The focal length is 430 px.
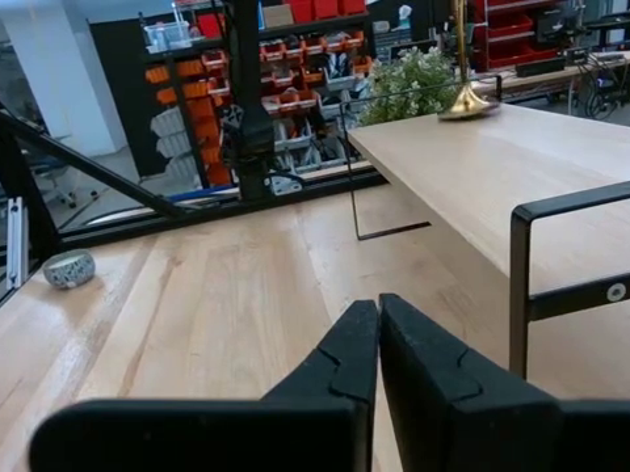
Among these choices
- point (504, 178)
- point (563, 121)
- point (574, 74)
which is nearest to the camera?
point (504, 178)

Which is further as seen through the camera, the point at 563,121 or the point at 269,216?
the point at 269,216

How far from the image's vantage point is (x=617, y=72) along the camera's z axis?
241.8 centimetres

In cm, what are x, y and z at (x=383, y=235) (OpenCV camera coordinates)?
(9.5, -0.1, 57.9)

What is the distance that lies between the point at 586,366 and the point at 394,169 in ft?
0.676

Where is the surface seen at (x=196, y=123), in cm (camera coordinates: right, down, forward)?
(-75.9, -71.9, 276.9)

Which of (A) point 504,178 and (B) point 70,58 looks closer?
(A) point 504,178

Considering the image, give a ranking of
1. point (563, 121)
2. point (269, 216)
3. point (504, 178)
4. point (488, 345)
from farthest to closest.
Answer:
point (269, 216), point (563, 121), point (488, 345), point (504, 178)

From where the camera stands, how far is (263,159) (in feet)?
2.482

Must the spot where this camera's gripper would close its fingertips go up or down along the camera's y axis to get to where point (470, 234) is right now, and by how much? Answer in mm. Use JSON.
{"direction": "up", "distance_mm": 21}

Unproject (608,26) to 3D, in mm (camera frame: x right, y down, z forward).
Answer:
(3217, -2299, 4488)

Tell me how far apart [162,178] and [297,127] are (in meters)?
2.481

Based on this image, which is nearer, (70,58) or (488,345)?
(488,345)

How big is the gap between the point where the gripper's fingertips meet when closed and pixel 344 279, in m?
0.380

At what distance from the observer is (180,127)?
277.5cm

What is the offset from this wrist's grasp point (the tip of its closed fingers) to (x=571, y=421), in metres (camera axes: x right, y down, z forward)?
(0.005, -0.004, -0.075)

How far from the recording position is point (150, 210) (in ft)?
2.664

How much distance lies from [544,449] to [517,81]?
2.703 m

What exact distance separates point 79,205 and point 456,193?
17.095ft

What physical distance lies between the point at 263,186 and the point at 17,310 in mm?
403

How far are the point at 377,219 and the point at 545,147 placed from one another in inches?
13.18

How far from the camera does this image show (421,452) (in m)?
0.069

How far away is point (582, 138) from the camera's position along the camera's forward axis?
316 millimetres

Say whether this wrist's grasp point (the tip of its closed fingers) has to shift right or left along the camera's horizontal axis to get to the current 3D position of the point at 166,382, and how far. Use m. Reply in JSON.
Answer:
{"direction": "left", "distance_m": 0.147}

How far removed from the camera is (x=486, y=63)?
4961 mm

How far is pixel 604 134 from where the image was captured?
1.038ft

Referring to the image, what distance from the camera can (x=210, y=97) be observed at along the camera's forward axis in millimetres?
2691
